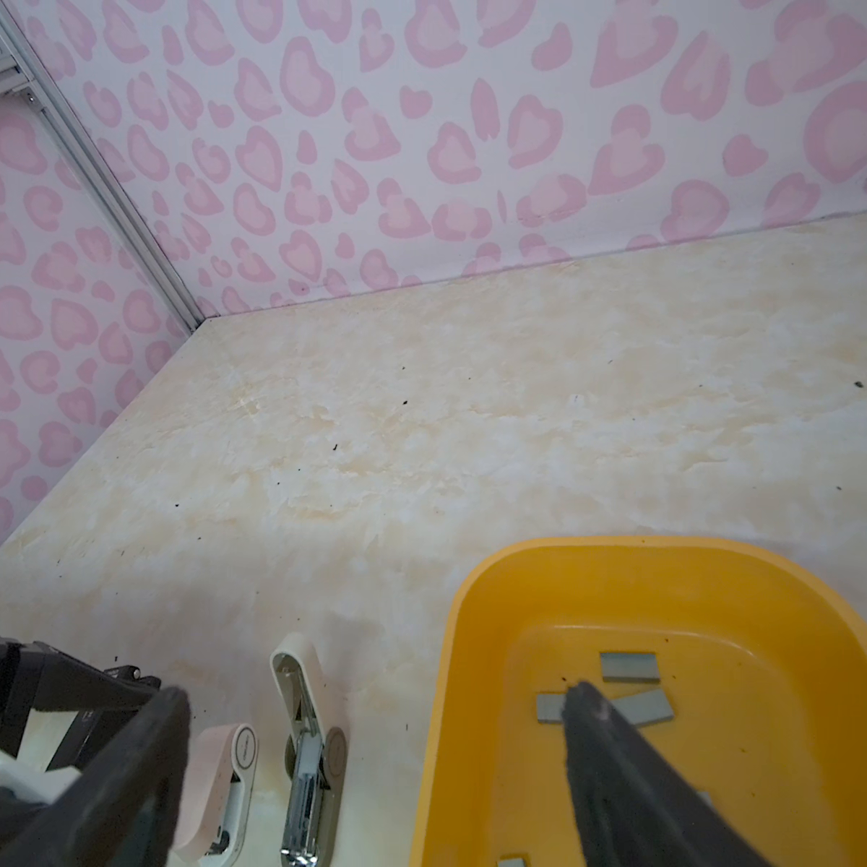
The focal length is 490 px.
With the gripper not moving, is it right or left that the yellow tray at pixel x=658, y=555 must go in the image to align with it?
Left

Is the direct distance between the staples and the gripper's fingertips at most 40 cm? Yes or no?
Yes

Would the fingertips overshoot the yellow tray at pixel x=658, y=555 if the gripper advanced 10 cm? Yes or no?
No

